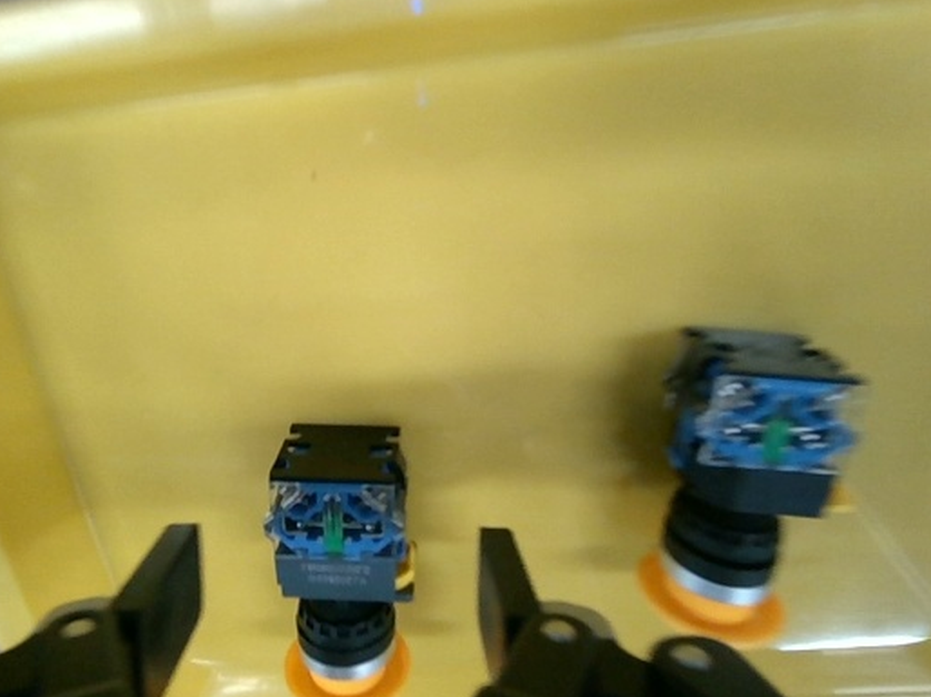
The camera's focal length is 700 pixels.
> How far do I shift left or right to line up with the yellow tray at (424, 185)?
Right: 0.020m.
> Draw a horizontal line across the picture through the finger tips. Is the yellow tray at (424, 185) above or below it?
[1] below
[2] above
2
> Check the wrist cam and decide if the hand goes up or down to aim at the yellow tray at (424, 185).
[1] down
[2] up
2
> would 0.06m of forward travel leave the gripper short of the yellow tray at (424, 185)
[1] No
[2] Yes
1
